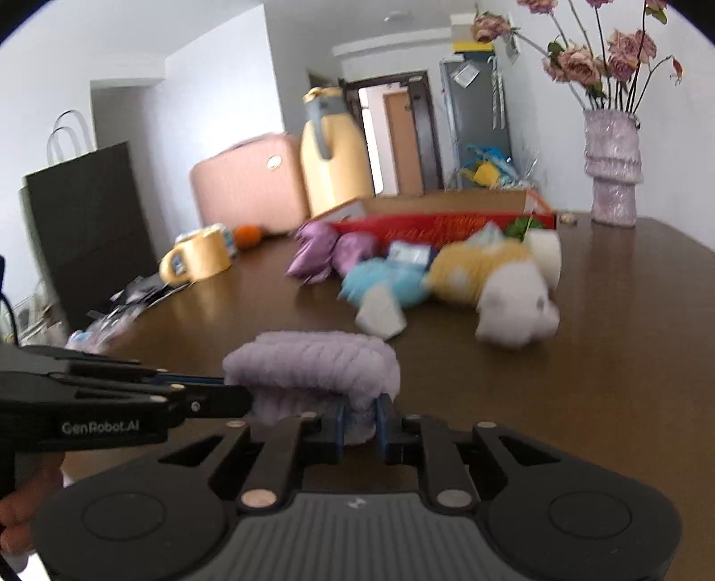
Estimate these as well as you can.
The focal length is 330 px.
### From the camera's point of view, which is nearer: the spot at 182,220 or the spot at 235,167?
spot at 235,167

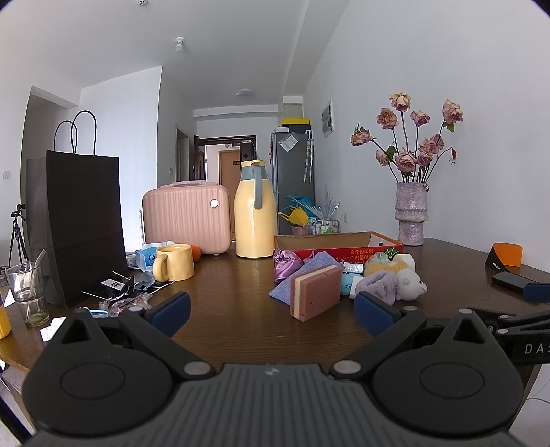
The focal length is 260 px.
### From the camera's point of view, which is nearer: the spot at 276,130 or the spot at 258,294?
spot at 258,294

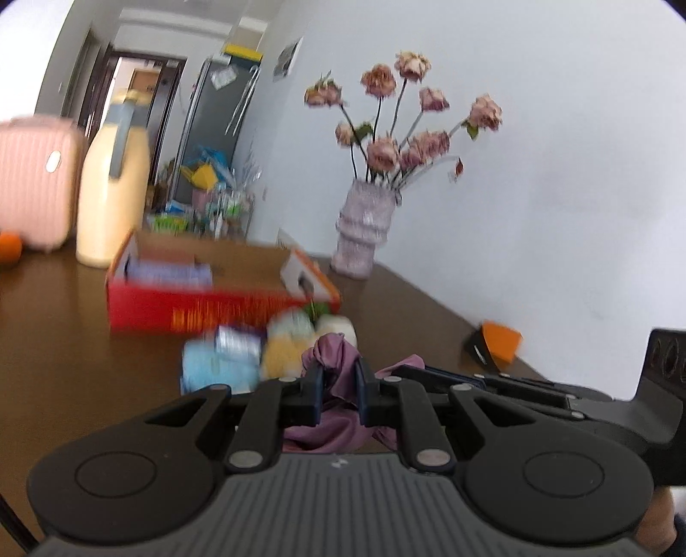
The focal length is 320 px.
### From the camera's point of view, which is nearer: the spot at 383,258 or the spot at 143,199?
spot at 143,199

